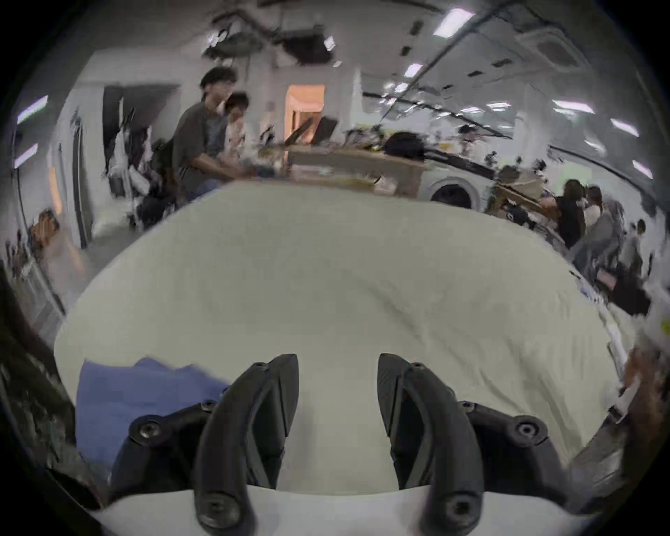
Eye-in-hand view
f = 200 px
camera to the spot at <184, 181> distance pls 91.0 centimetres
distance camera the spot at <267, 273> 37.7 centimetres
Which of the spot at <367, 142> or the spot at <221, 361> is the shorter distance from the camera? the spot at <221, 361>
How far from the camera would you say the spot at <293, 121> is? 478.3 centimetres
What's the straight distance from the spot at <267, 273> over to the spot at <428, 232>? 49.3 centimetres
